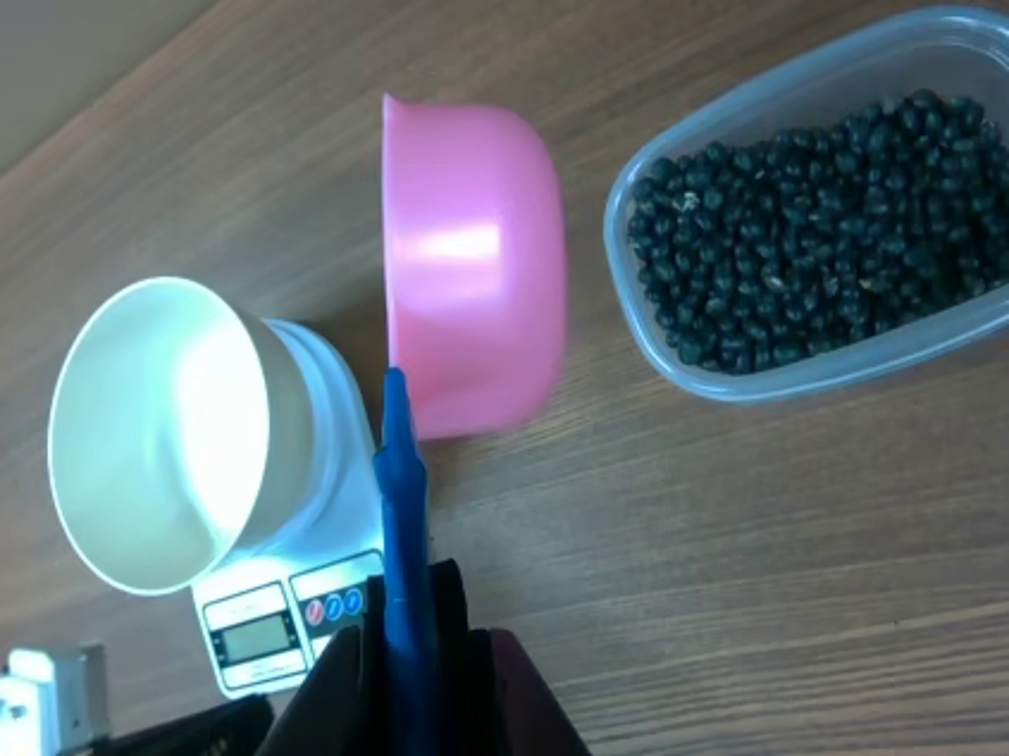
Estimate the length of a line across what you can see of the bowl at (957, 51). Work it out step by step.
True size ≈ 12.1 cm
Edges: (791, 62), (919, 360)
Size in pixels = √((919 − 791)² + (360 − 62)²) = 324 px
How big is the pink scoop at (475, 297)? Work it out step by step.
True size ≈ 6.3 cm
Edges: (469, 108), (480, 432)
Size in pixels = √((480 − 469)² + (432 − 108)²) = 324 px
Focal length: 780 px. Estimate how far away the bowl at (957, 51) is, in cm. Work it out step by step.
Distance = focal length × true size ÷ size in pixels = 780 × 12.1 ÷ 324 = 29.1 cm
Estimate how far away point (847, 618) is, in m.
0.33
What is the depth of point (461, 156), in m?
0.14
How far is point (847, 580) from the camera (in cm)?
33.2
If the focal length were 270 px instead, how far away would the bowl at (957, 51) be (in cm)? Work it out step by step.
Distance = focal length × true size ÷ size in pixels = 270 × 12.1 ÷ 324 = 10.1 cm
